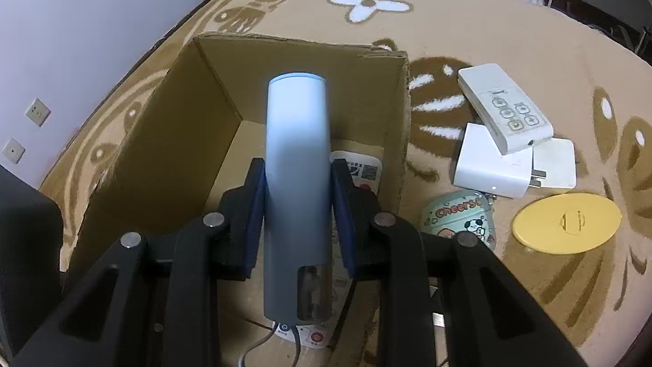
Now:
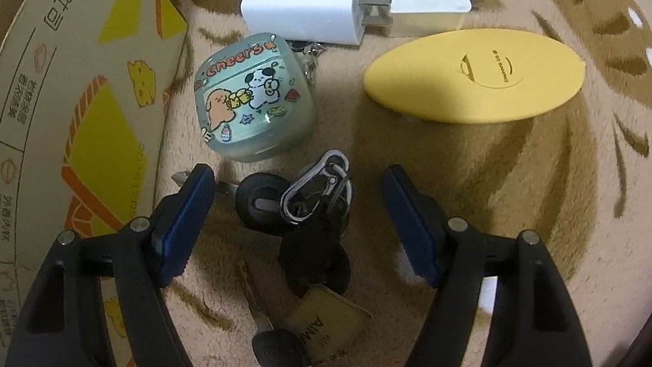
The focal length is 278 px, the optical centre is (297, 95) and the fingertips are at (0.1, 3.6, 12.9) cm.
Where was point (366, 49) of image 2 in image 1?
[516, 201]
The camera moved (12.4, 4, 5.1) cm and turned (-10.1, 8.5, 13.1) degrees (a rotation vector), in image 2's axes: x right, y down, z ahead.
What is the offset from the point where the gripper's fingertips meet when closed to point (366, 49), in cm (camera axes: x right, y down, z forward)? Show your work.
Match in image 1: (516, 201)
Lens distortion: too large to triangulate
Depth ≈ 14.3 cm
Right of the camera ≈ 3.7 cm
Down from the camera ≈ -2.5 cm
Offset = (right, down, depth) − fingertips = (3.7, -2.5, 14.3) − (0.1, 3.6, 12.9) = (3.6, -6.1, 1.4) cm
Between the fingers? no
